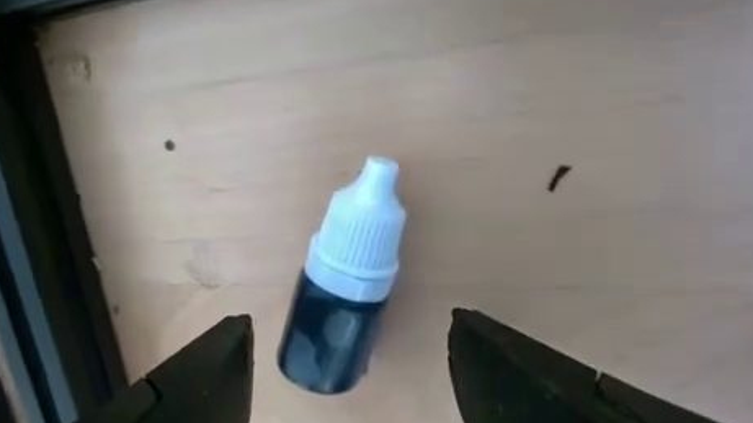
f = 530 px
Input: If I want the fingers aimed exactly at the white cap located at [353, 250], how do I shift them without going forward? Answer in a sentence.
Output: Centering the claw on the white cap located at [353, 250] means moving it 0.0 centimetres to the right and 1.8 centimetres up.
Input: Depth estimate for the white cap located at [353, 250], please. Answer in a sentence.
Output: In camera coordinates, the white cap located at [353, 250] has a depth of 9.9 centimetres.
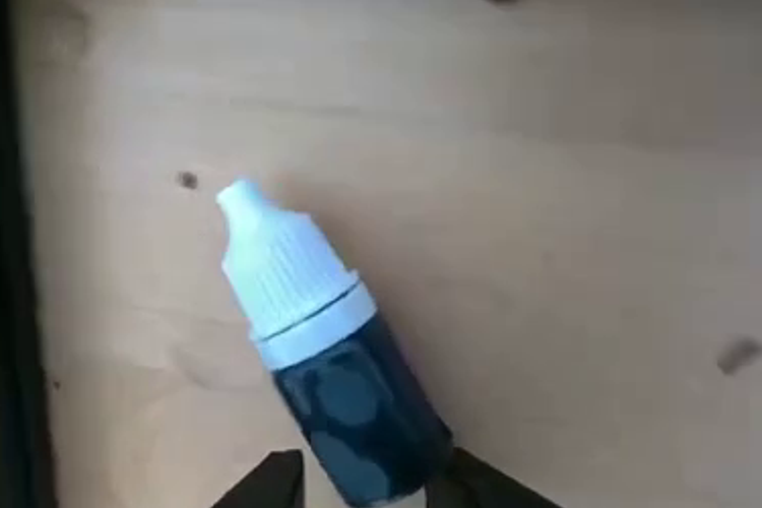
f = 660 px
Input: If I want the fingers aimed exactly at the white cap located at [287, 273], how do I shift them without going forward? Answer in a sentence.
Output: Centering the claw on the white cap located at [287, 273] means moving it 1.2 centimetres to the left and 3.5 centimetres up.
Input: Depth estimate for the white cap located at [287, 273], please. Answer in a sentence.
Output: In camera coordinates, the white cap located at [287, 273] has a depth of 8.8 centimetres.
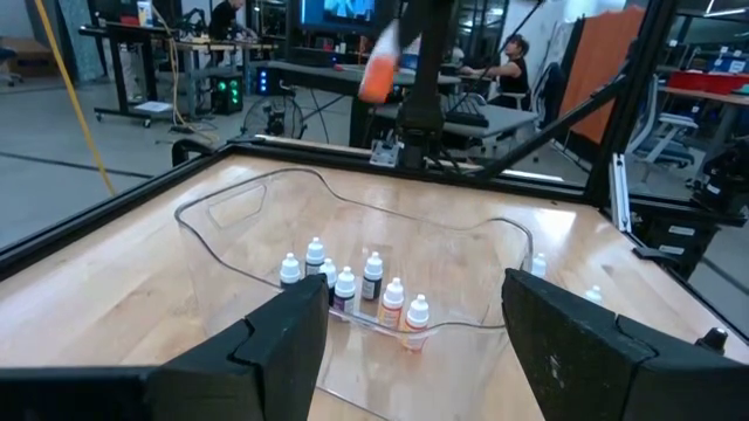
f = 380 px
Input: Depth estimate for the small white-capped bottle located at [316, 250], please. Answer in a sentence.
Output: In camera coordinates, the small white-capped bottle located at [316, 250] has a depth of 38.6 centimetres.
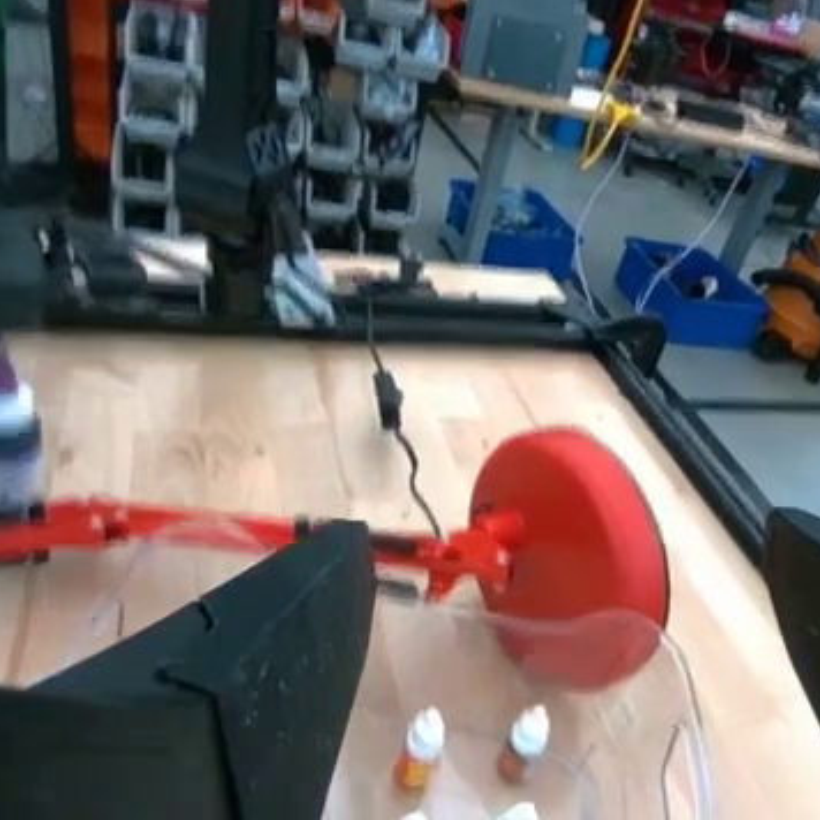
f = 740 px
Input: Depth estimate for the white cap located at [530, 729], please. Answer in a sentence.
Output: In camera coordinates, the white cap located at [530, 729] has a depth of 38.2 centimetres.
